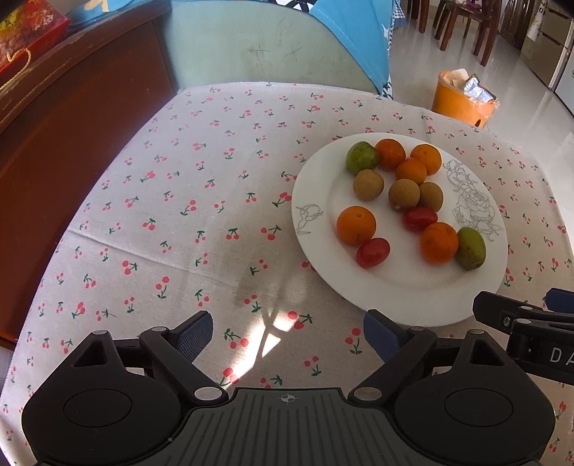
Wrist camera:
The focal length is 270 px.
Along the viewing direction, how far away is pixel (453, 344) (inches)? about 3.1 inches
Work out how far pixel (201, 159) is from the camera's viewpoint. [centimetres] about 28.2 centimetres
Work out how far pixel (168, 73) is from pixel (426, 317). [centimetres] about 47.0 centimetres
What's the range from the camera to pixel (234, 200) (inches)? about 9.6 inches
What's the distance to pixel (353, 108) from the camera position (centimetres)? about 32.5 centimetres
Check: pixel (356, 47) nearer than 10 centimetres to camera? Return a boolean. false
